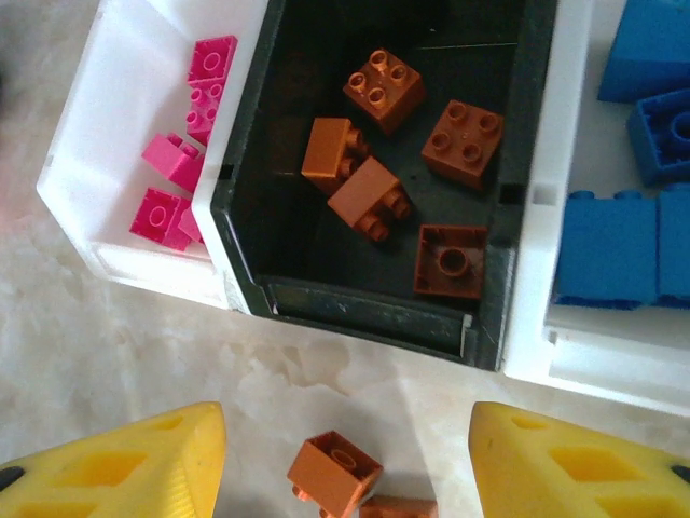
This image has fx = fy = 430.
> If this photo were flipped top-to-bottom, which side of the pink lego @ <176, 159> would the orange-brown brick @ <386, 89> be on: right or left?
Right
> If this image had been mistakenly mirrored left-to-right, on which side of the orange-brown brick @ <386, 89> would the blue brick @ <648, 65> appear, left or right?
Left
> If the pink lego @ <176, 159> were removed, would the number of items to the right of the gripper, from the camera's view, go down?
No
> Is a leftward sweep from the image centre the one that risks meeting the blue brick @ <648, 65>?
No
